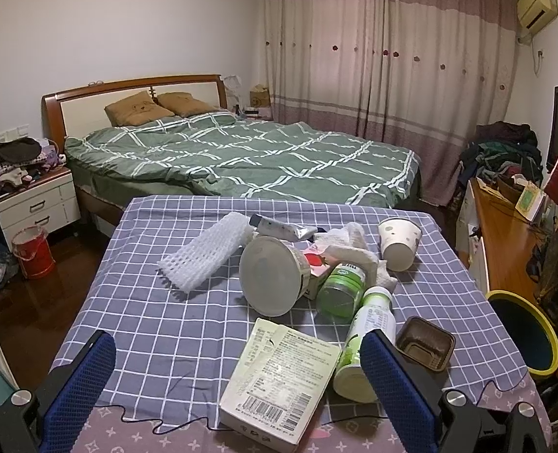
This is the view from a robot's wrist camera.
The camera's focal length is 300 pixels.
Estimate how far from the lens the spot at (428, 123) is. Give it in cm. Return JSON.
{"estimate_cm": 268}

Along the camera's optical axis, how much farther is the spot at (453, 153) than the spot at (195, 388) in cm? Return JSON.
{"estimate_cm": 236}

Along the viewing direction, how far away is the spot at (440, 82) in cm? Return JSON.
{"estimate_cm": 245}

Is the distance from the camera to the spot at (445, 321) greater than the distance to the spot at (400, 141)? Return JSON.
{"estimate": false}

What depth does the camera see the spot at (272, 296) at in cm? Return JSON.
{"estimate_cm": 35}

